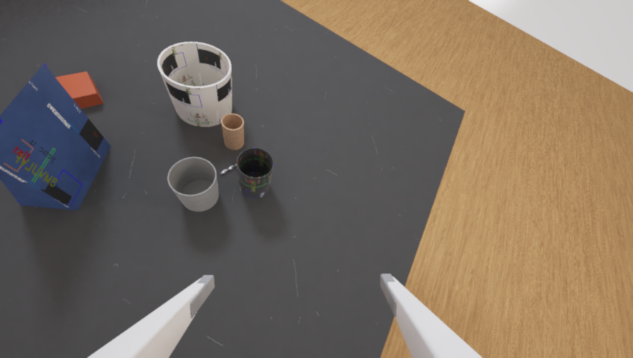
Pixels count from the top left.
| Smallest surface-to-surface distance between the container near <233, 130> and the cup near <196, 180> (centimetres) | 7 |
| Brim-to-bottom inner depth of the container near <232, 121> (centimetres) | 5 |
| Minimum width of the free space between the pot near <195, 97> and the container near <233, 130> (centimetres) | 3 |
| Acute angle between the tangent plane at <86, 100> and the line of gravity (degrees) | 0 |
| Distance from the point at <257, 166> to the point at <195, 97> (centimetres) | 14 |
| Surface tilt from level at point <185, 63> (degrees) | 88 |
